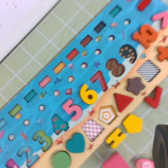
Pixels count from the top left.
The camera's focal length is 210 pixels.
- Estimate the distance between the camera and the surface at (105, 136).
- about 0.407m
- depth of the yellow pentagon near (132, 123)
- about 0.401m
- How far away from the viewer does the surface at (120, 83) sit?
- about 0.429m
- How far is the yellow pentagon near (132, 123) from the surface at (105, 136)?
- about 0.056m
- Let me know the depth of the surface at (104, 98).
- about 0.424m
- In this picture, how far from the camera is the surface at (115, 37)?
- about 0.452m
